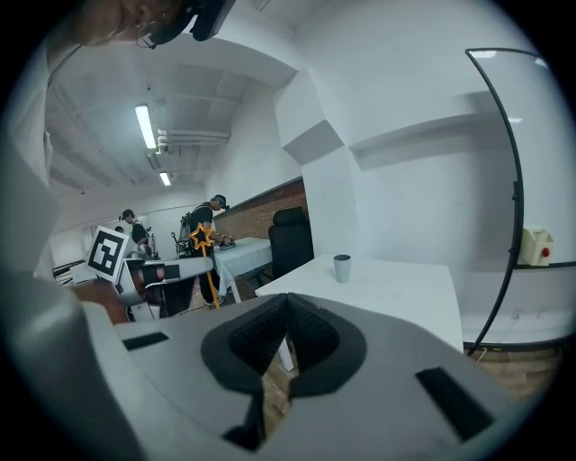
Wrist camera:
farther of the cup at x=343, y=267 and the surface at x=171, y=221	surface at x=171, y=221
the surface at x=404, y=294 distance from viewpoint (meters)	0.39
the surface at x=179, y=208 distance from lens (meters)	4.02
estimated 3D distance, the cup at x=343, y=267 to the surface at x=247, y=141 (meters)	1.99
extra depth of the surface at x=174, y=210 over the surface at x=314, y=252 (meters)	2.80
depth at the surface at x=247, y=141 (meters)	1.71
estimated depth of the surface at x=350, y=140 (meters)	0.72
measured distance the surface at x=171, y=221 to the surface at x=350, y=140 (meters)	5.43
